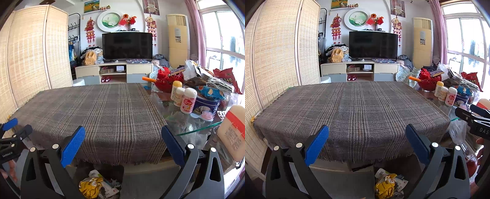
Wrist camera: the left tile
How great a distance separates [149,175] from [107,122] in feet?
1.446

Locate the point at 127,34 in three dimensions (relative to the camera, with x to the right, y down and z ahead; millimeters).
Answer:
(108, -1401, 1634)

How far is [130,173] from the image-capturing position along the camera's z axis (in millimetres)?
441

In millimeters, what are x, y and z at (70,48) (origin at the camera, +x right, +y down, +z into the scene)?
(-1235, -1238, 1741)

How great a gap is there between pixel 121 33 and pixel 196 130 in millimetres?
2073

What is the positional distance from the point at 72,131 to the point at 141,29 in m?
2.316

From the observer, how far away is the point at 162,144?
257 millimetres

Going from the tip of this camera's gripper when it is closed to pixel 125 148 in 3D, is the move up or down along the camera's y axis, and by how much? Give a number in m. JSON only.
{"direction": "down", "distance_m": 0.108}

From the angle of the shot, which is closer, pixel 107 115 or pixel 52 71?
pixel 107 115

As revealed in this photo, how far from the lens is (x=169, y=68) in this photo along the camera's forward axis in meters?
1.661

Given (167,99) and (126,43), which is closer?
(167,99)

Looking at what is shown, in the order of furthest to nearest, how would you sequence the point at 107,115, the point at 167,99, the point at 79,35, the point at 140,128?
1. the point at 79,35
2. the point at 167,99
3. the point at 107,115
4. the point at 140,128

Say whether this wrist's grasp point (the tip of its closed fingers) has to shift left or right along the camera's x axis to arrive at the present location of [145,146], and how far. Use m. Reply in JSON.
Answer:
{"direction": "right", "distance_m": 0.069}

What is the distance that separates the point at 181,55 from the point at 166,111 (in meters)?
1.725

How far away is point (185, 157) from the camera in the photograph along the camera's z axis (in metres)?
0.053

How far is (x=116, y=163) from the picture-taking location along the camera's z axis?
314mm

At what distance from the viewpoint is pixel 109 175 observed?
389 millimetres

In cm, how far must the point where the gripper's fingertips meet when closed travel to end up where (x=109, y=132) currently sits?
16.7

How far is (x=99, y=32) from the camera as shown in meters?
1.724

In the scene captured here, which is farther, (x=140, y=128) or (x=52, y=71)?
(x=52, y=71)

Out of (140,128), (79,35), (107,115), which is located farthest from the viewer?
(79,35)

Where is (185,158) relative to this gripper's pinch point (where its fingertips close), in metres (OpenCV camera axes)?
(0.050, 0.010, -0.076)

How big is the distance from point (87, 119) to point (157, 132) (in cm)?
25.4

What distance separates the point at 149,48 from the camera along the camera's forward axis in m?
1.754

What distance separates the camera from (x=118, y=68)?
5.446 ft

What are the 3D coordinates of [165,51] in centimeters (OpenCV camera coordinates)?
(101.4, -115.1, 183.9)

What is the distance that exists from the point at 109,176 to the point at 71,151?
484 millimetres
